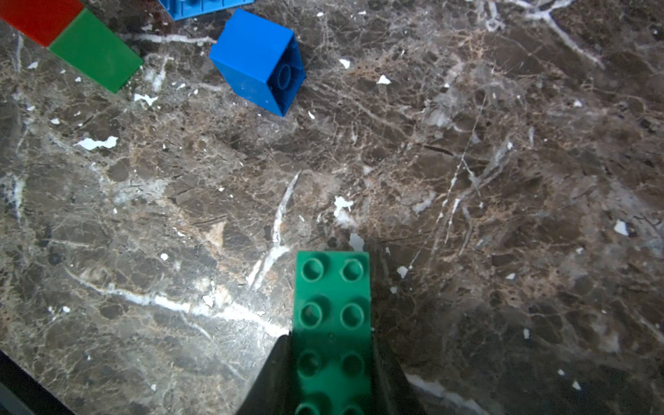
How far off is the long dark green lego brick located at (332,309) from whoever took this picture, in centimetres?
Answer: The z-distance from the camera to the long dark green lego brick located at (332,309) is 9.1 centimetres.
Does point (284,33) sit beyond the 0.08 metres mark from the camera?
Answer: Yes
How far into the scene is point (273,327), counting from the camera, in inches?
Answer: Point (273,327) has a depth from the camera of 5.3 inches.
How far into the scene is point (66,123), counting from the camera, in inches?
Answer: The distance from the camera to point (66,123) is 6.7 inches.
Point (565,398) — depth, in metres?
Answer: Point (565,398) lies at roughly 0.114 metres from the camera.
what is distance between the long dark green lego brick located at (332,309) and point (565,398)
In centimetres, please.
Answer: The distance of the long dark green lego brick located at (332,309) from point (565,398) is about 12.8 centimetres.
